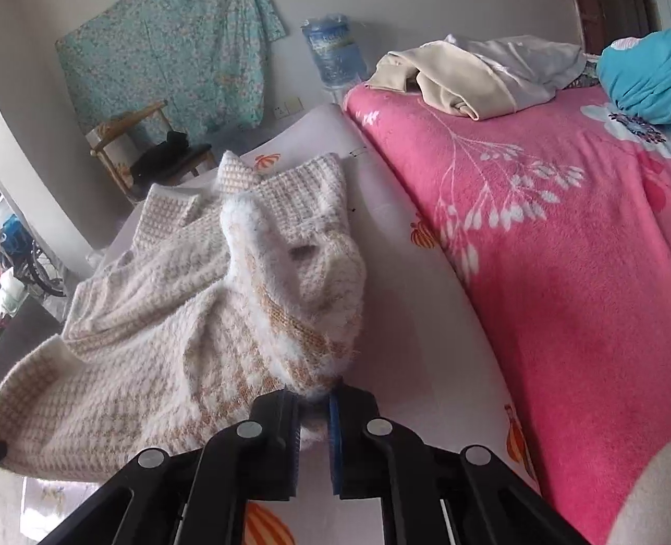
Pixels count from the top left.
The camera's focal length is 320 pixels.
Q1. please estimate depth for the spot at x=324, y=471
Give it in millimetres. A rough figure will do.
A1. Estimated at 176 mm.

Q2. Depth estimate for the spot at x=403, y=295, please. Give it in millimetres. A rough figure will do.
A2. 240 mm, roughly.

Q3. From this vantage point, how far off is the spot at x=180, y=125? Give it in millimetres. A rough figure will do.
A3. Roughly 1615 mm.

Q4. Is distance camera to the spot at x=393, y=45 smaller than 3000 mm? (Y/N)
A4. Y

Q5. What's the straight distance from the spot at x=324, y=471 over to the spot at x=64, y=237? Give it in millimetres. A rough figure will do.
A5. About 1872 mm.

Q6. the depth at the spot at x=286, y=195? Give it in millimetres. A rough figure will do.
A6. The camera is 378 mm from the spot at x=286, y=195.

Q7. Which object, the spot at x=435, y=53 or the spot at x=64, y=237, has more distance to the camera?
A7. The more distant is the spot at x=64, y=237.

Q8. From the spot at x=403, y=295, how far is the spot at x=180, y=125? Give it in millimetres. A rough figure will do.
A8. Around 1907 mm.

